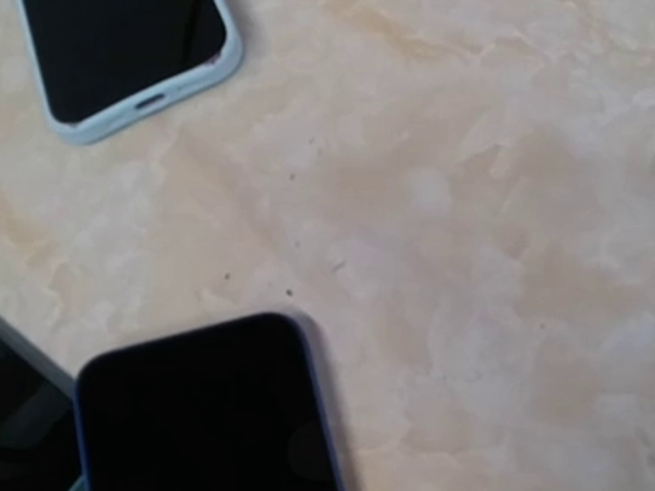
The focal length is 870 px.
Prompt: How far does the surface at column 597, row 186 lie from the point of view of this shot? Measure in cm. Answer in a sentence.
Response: Looking through the camera, the surface at column 597, row 186 is about 26 centimeters away.

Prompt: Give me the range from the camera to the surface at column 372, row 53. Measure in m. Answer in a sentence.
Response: The surface at column 372, row 53 has a depth from the camera of 0.30 meters.

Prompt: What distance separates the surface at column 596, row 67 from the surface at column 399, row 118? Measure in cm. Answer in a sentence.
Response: Going straight from the surface at column 596, row 67 to the surface at column 399, row 118 covers 7 centimeters.

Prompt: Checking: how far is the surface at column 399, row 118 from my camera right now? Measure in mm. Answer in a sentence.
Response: Measured from the camera, the surface at column 399, row 118 is 285 millimeters away.

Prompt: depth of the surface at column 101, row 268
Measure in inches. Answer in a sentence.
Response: The camera is separated from the surface at column 101, row 268 by 11 inches.

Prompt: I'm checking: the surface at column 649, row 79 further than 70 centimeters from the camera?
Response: no

